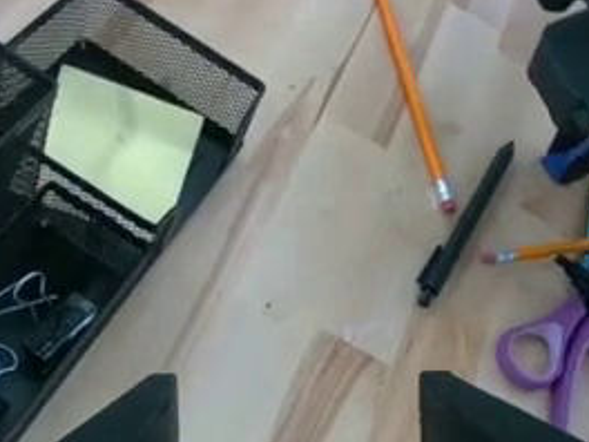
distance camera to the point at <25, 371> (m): 0.281
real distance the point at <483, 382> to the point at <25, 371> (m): 0.206
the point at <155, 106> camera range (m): 0.352
